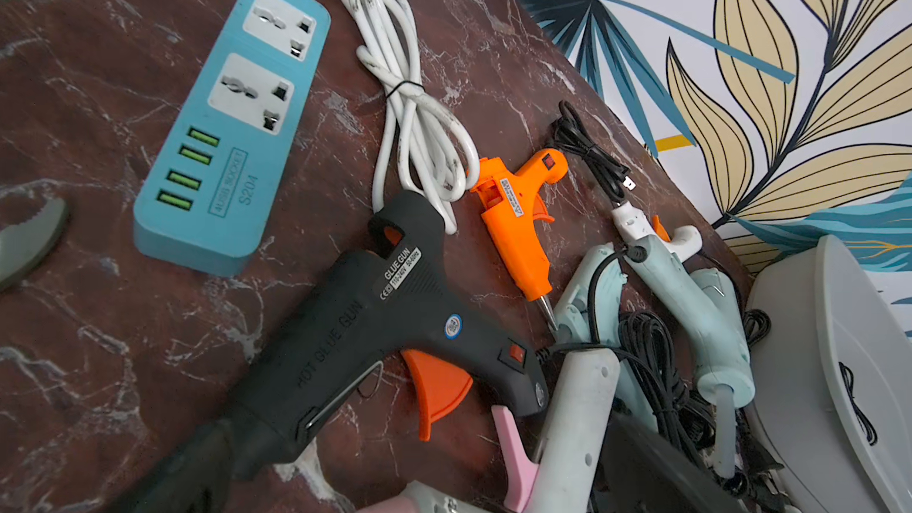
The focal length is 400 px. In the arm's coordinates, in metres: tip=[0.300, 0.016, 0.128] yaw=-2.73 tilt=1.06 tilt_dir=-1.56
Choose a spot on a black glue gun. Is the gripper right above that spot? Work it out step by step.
Black glue gun: at (382, 307)
Going straight down, the gripper lands at: (297, 428)
Error right in the picture ≈ 0.033 m
Error up in the picture ≈ 0.048 m
Picture right, in the arm's axes = (cos(yaw), sin(yaw)) = (cos(-2.73), sin(-2.73)) = (-0.916, -0.400)
Picture up, in the arm's axes = (-sin(yaw), cos(yaw)) = (0.400, -0.916)
Move = error right × picture right + error up × picture up = 0.033 × (-0.916, -0.400) + 0.048 × (0.400, -0.916) = (-0.011, -0.057) m
Target = tip + move = (0.300, 0.016) + (-0.011, -0.057) = (0.289, -0.041) m
Distance to move = √((-0.011)² + (-0.057)²) = 0.058 m
Lined up (within 0.02 m)? 0.058 ≥ 0.02, so no
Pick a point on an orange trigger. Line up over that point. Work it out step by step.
Orange trigger: at (441, 382)
Going straight down, the gripper lands at: (297, 428)
Error right in the picture ≈ 0.080 m
Error up in the picture ≈ 0.020 m
Picture right, in the arm's axes = (cos(yaw), sin(yaw)) = (cos(-2.73), sin(-2.73)) = (-0.916, -0.400)
Picture up, in the arm's axes = (-sin(yaw), cos(yaw)) = (0.400, -0.916)
Move = error right × picture right + error up × picture up = 0.080 × (-0.916, -0.400) + 0.020 × (0.400, -0.916) = (-0.065, -0.050) m
Target = tip + move = (0.300, 0.016) + (-0.065, -0.050) = (0.235, -0.034) m
Distance to move = √((-0.065)² + (-0.050)²) = 0.082 m
Lined up before moving (within 0.02 m)? 0.082 ≥ 0.02, so no
